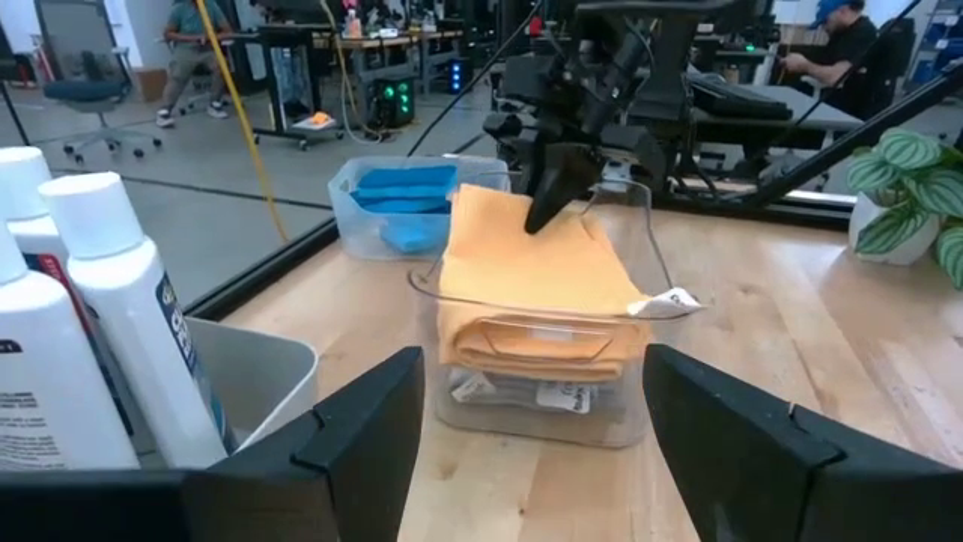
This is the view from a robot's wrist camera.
Measured only along the gripper's pointing direction, how far away from the fingertips is the orange cloth at pixel (593, 345) (m)? Number only.
Answer: 0.148
How far across, left or right, is the orange cloth at pixel (593, 345) from the jaws (m)? Number only. Positive means right.
Answer: +0.050
Tell me whether the white tag at pixel (566, 396) is above or below the gripper axis in the wrist view, and how far. (in m) Number only. Count down as positive.
Answer: +0.120
Should the jaws be shifted right to match up with the white tag at pixel (566, 396)? (Y/N)
Answer: Y.
